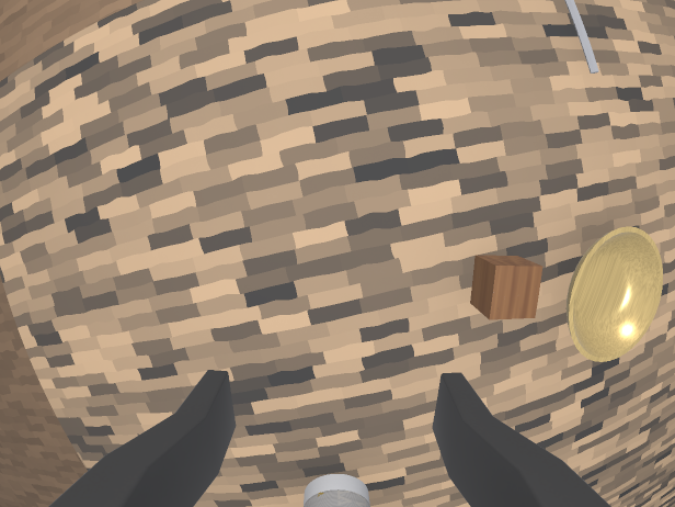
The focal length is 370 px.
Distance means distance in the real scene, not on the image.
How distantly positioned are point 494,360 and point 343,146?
147 millimetres

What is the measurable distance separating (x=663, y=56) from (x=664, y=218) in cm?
11.8

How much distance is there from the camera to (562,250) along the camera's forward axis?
0.19 m

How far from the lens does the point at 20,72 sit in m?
0.16

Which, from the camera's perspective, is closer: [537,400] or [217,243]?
[217,243]

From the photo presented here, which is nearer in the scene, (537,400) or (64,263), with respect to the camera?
(64,263)

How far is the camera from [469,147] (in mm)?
177

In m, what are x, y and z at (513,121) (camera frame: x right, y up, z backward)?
(0.094, 0.070, -0.175)

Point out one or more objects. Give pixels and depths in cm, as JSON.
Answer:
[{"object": "cube", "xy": [505, 286], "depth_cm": 16.3}, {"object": "bowl", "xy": [614, 294], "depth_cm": 19.0}]

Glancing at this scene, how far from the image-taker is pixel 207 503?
0.22 metres

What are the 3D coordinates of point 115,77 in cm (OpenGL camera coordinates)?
(-12.3, 9.8, -16.5)

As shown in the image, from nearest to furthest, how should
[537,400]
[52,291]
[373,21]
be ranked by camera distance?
1. [373,21]
2. [52,291]
3. [537,400]

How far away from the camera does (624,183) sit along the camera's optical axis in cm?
18.2

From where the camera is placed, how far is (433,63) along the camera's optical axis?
169 mm

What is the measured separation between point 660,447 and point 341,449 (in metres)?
0.32

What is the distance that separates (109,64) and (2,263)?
15.2cm

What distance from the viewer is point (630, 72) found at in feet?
0.55

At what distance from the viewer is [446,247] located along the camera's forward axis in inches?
7.34
